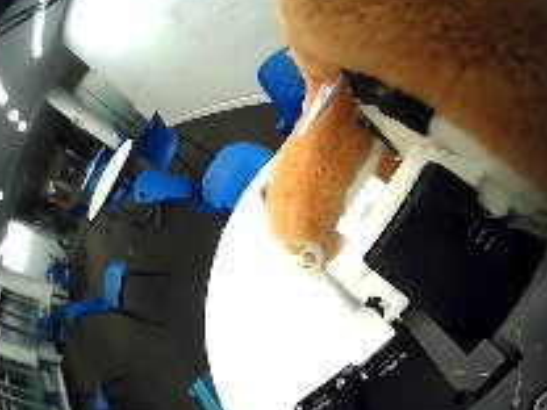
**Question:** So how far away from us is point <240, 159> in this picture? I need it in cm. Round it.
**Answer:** It's 125 cm away.

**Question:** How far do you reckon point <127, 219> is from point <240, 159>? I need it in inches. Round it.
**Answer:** Around 94 in, point to point.

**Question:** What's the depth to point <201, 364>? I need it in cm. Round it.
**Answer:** Its depth is about 121 cm.

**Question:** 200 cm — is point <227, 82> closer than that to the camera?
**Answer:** no

